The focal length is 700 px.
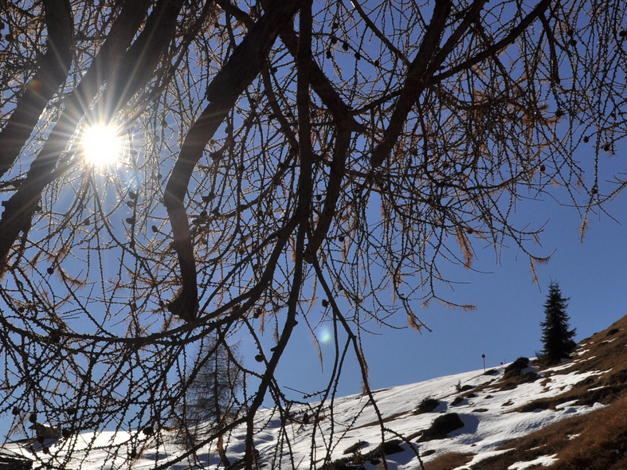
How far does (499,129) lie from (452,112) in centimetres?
32

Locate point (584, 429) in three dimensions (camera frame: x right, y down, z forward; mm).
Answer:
(6690, 4931, 18844)

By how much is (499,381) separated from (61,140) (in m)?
36.2

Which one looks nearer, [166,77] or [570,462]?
[166,77]

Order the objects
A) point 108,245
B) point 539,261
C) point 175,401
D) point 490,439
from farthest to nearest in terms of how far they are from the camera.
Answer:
point 490,439 → point 539,261 → point 108,245 → point 175,401

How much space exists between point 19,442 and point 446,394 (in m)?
36.9

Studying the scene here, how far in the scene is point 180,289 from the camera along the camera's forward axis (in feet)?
9.78

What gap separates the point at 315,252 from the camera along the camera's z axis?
9.38 feet

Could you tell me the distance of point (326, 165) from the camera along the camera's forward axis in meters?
3.62

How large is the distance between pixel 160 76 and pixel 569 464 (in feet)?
50.1

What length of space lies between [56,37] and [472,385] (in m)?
36.7

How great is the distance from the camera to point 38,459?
6.63ft

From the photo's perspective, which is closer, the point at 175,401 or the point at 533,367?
the point at 175,401

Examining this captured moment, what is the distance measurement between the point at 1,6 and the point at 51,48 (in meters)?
0.55

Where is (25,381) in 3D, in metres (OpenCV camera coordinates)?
(-0.99, 0.50, 2.30)

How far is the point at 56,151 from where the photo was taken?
2.34 meters

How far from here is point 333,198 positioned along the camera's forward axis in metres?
2.91

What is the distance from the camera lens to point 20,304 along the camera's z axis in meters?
2.66

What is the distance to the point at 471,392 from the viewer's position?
110ft

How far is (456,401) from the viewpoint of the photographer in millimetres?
31509

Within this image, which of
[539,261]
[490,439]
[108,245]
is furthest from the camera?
[490,439]

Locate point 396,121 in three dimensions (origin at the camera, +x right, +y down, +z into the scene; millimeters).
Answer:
(348, -496, 3206)

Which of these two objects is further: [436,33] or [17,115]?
[436,33]
